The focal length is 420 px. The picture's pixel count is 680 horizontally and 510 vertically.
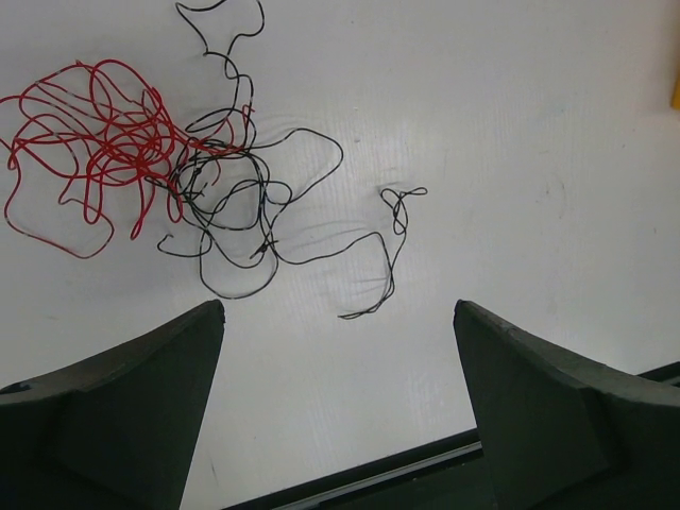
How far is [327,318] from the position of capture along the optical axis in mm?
356

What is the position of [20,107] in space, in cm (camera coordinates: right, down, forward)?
(-20.6, -9.8, 26.4)

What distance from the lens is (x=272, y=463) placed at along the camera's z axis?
383 millimetres

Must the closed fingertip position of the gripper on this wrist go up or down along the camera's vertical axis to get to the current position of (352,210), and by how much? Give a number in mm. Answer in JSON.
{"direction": "up", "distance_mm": 58}

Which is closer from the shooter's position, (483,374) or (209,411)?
(483,374)

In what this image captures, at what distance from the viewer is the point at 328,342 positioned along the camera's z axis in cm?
36.3

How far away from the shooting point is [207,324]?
0.428ft

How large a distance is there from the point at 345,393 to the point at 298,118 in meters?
0.241

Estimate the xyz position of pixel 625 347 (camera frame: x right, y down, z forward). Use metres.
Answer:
(0.309, 0.095, 0.452)

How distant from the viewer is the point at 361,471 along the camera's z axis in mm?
411

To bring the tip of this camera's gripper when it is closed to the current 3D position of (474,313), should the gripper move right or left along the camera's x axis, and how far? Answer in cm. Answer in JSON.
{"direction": "right", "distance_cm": 4.2}

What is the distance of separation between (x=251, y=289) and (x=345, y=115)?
15.4 cm

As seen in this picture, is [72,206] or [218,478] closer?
[72,206]

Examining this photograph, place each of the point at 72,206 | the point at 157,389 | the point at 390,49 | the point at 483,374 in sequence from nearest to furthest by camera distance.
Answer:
1. the point at 157,389
2. the point at 483,374
3. the point at 72,206
4. the point at 390,49

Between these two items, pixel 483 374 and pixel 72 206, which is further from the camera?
pixel 72 206

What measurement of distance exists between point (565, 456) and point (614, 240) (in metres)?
0.407

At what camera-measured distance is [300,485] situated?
1.304 ft

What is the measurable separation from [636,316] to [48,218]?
1.806 feet

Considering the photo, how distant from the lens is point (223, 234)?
0.316 m

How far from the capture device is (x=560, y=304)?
1.355 ft

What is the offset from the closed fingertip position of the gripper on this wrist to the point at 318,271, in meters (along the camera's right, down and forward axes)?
(-0.019, -0.009, 0.193)

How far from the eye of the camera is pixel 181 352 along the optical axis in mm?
109

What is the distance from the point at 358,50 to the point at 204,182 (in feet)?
0.486

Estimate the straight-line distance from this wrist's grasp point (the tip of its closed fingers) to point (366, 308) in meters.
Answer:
0.215

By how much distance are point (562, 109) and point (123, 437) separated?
0.396 m

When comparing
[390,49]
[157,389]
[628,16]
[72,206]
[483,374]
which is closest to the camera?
[157,389]

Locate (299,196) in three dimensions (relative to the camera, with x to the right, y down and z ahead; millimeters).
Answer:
(-34, -51, 322)
